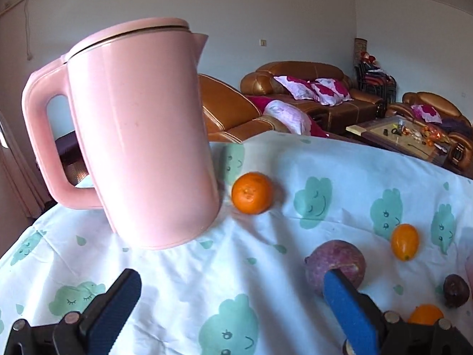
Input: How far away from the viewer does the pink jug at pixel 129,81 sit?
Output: 13.2 cm
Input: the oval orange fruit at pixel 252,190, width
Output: 4.6 cm
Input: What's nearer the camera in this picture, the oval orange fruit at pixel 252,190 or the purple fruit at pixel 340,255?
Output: the purple fruit
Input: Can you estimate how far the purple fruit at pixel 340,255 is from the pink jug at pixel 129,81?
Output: 20.3 cm
